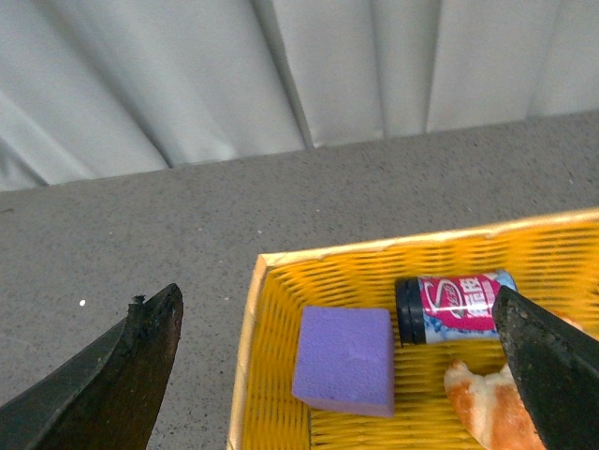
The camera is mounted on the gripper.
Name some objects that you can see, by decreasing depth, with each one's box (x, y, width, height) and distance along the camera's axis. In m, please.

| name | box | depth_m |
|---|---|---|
| yellow bin | [227, 209, 372, 241] | 0.262 |
| purple cube | [292, 307, 102, 110] | 0.227 |
| orange and white toy | [444, 360, 102, 90] | 0.217 |

